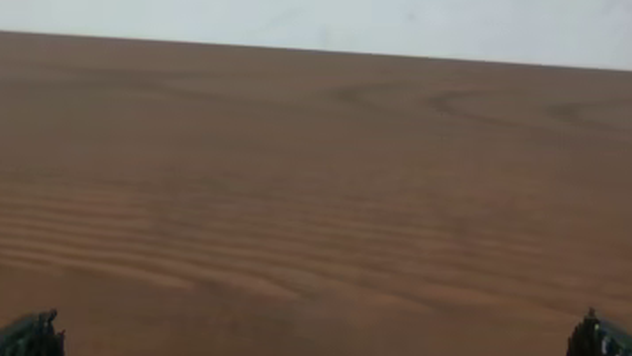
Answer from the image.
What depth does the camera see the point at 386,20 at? Approximately 586 mm.
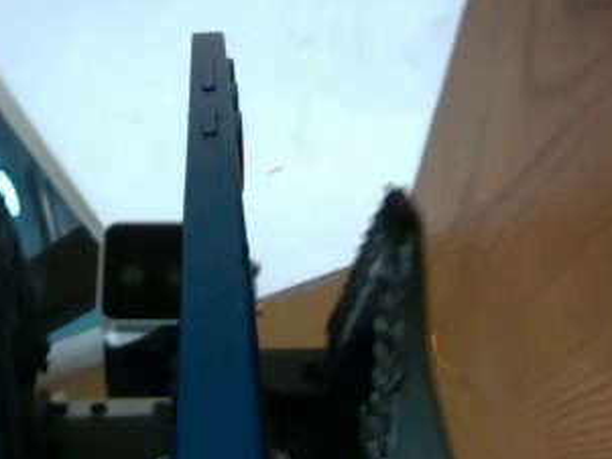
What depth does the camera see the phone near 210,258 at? Approximately 103 mm.
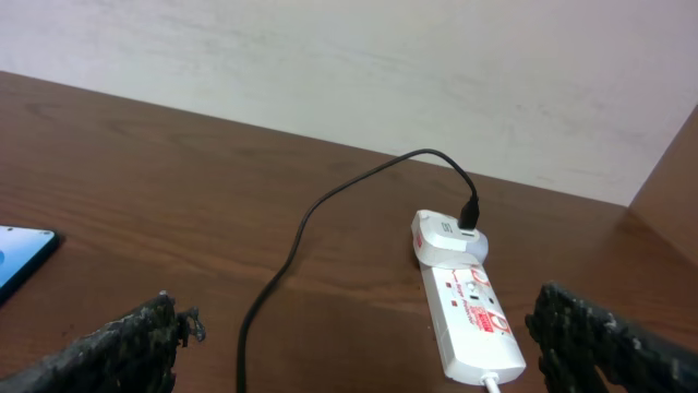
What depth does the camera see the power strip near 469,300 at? Approximately 321 mm.
